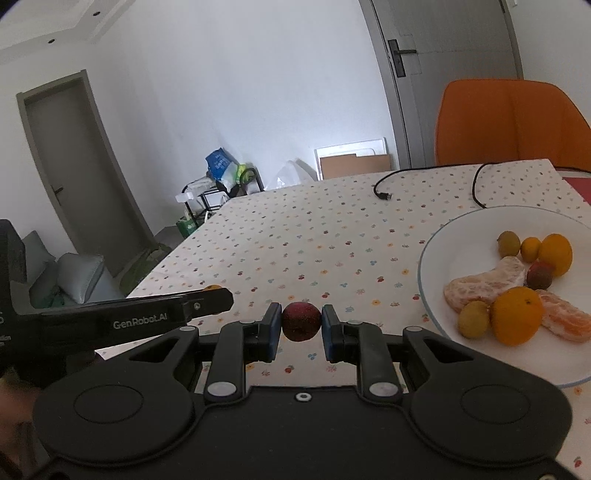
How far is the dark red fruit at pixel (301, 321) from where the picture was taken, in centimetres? Depth: 12.2 cm.
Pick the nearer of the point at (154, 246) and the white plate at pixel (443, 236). The white plate at pixel (443, 236), by the look of it.
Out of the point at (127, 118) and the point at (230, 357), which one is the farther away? The point at (127, 118), by depth.
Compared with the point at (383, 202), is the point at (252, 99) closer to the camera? No.
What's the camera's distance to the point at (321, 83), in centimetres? Around 146.5 cm.
